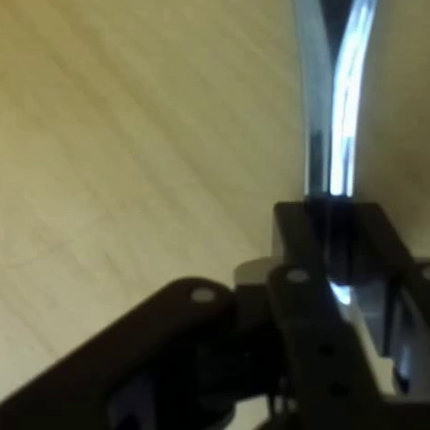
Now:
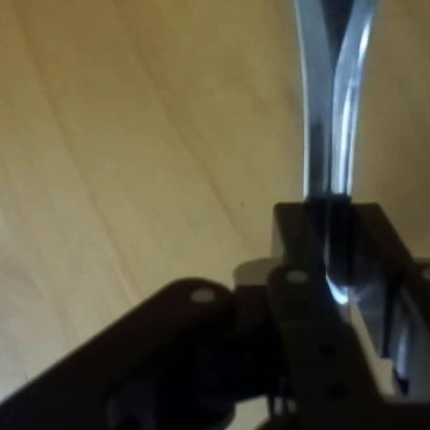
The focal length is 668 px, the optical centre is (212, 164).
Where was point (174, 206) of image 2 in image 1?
[13, 374]
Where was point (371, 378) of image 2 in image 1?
on the gripper
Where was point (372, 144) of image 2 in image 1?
hidden
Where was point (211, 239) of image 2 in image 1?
hidden
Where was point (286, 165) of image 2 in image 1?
hidden
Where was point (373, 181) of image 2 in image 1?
hidden
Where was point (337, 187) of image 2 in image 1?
moved
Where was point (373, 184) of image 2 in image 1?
hidden
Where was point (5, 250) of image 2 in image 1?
out of view
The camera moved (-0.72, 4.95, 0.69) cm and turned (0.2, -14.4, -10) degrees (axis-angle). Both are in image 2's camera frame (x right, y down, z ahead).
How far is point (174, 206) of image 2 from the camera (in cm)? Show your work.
Same point in image 1: (13, 374)
Lens distortion: small
Without the rotation = (13, 374) rotated by (-0.2, 14.4, 10) degrees = (154, 345)
Shift in y = 345 - 206 = 139 px
Pixels from centre = 345 - 164 = 181 px
Depth = (focal length * move down - pixels from centre * move ahead) / shift = (668 * 4.95 - 181 * 0.69) / 139 = (3306.6 - 124.89) / 139 = 3181.71 / 139 = 22.9 cm
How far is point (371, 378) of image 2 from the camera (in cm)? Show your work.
Same point in image 1: it moves with the camera, so can't triangulate
Estimated depth ~ 9.2 cm
